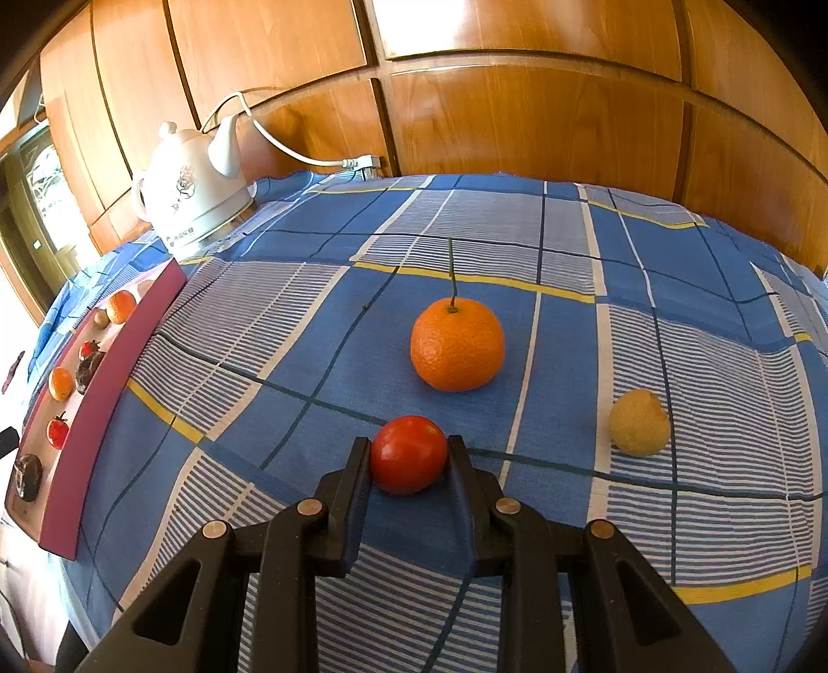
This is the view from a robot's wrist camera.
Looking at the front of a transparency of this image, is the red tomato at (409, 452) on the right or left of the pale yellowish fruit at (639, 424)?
left
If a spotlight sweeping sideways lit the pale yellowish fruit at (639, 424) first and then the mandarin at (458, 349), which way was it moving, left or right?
left
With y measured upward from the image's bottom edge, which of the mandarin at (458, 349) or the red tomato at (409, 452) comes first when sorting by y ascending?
the red tomato
